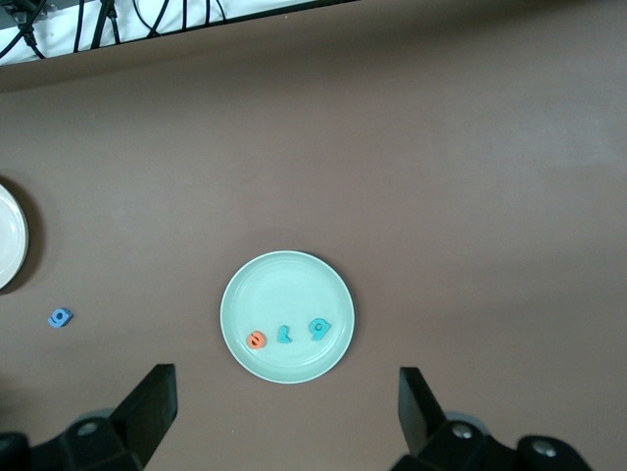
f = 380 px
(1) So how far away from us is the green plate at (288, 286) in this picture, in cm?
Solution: 57.7cm.
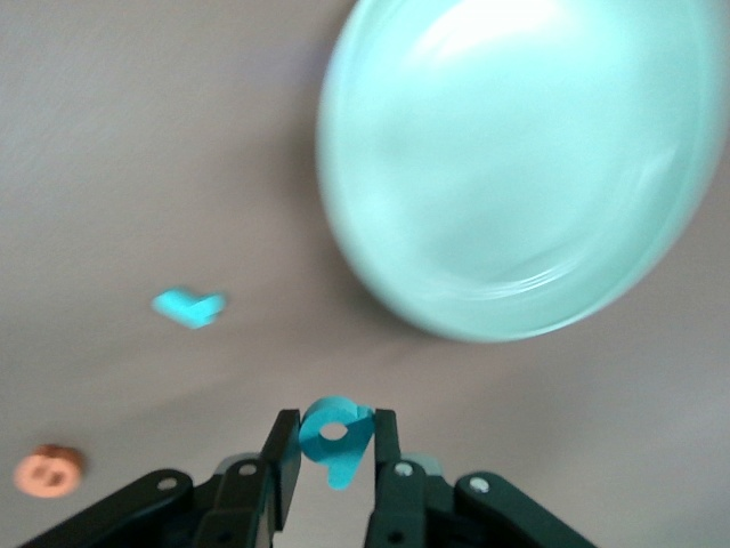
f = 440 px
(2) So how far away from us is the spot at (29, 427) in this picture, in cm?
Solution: 21.9cm.
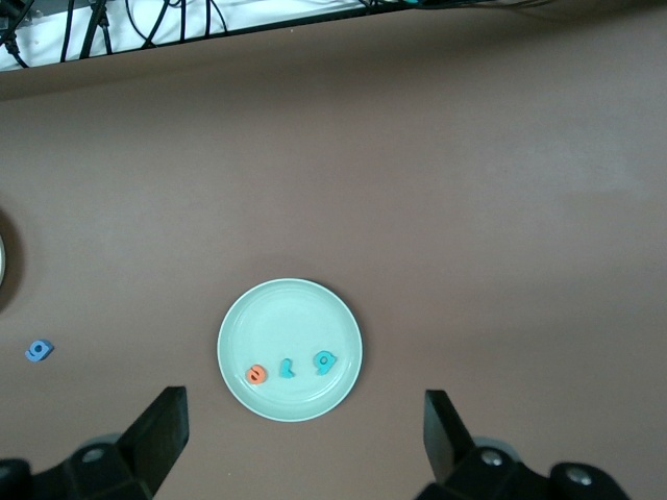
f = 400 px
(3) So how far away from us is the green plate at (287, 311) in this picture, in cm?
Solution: 57.0cm.
